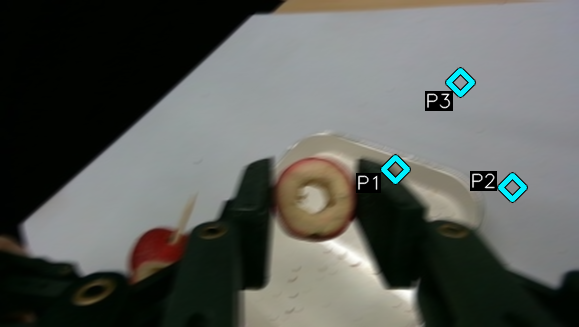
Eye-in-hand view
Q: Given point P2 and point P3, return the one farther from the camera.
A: Point P3
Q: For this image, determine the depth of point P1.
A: 8.4 inches
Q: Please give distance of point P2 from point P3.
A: 4.2 inches
